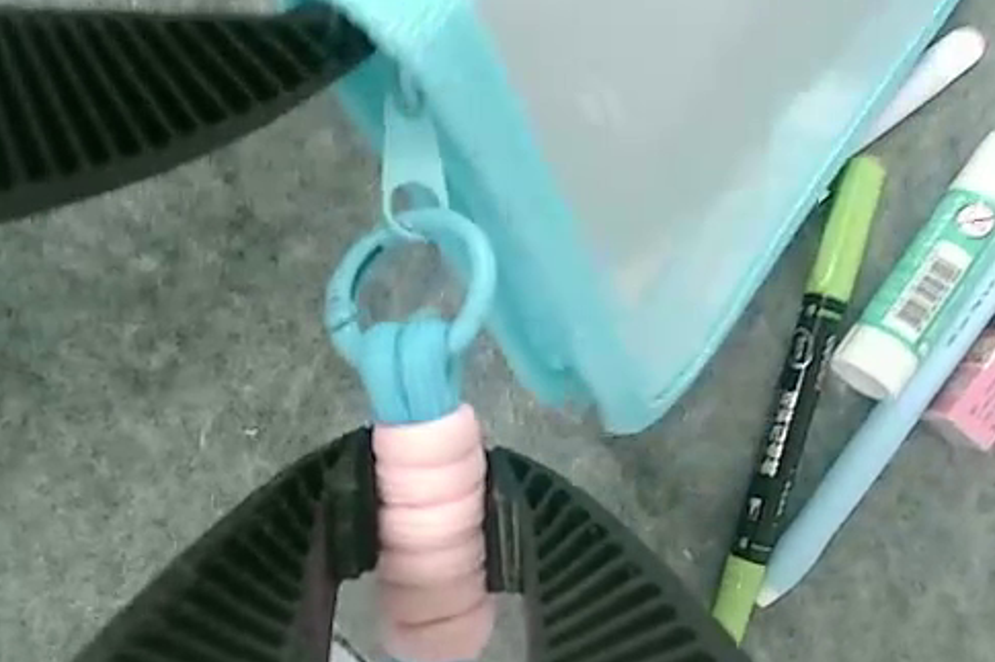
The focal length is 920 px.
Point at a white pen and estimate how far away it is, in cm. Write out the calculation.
Pixel: (926, 76)
Edges: (876, 117), (982, 32)
Apparent size = √((982 - 876)² + (117 - 32)²) = 136 px
Physical size ≈ 4.0 cm
Depth = focal length · physical size / apparent size = 920 · 4.0 / 136 = 27.1 cm
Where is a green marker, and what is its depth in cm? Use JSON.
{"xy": [803, 386], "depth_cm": 25.4}
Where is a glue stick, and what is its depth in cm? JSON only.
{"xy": [936, 269], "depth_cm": 25.3}
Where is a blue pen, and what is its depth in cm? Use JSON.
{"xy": [885, 447], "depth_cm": 25.8}
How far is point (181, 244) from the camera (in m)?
0.23
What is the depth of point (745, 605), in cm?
25.0
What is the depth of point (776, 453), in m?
0.25
